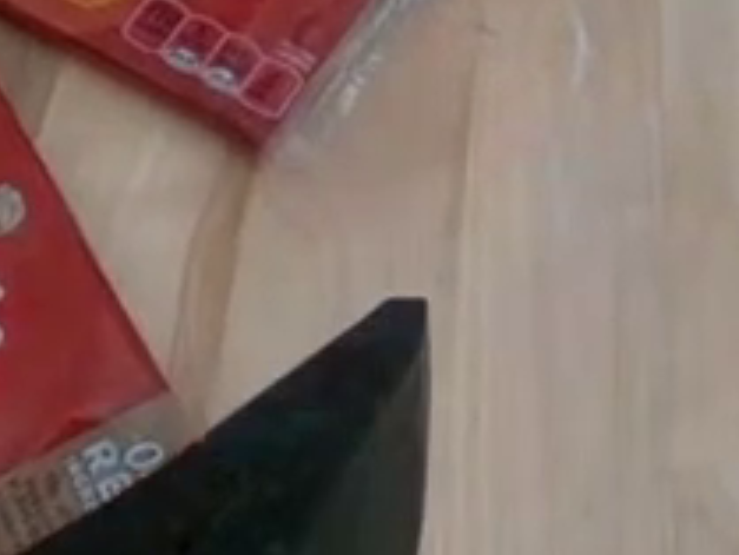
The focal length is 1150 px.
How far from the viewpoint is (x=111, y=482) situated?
21.0 centimetres

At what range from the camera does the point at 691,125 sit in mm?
267

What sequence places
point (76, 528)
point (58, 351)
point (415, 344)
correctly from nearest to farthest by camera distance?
point (76, 528) < point (415, 344) < point (58, 351)

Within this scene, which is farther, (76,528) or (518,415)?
(518,415)

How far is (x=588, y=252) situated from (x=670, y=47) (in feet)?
0.214

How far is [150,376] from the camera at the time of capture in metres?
0.219

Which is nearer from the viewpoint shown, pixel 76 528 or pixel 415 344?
pixel 76 528

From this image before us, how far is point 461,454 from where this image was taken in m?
0.227

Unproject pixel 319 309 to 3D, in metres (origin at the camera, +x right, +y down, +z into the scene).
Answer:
(-0.009, 0.006, 0.239)

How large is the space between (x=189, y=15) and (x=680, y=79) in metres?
0.118

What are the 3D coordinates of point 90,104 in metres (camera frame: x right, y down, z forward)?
(-0.060, -0.039, 0.257)

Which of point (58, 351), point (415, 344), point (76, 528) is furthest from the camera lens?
point (58, 351)

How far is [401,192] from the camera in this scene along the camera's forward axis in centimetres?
25.3

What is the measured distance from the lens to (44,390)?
21.5cm

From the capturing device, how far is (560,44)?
10.82 inches

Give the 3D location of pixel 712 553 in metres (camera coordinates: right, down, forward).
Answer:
(0.066, 0.053, 0.222)

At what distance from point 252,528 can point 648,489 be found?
0.571 ft

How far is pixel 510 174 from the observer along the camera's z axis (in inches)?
10.11

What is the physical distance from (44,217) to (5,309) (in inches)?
0.80

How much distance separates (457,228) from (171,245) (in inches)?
2.37

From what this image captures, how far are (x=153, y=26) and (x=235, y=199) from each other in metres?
0.044

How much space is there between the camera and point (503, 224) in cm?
25.1

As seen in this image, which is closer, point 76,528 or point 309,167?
point 76,528
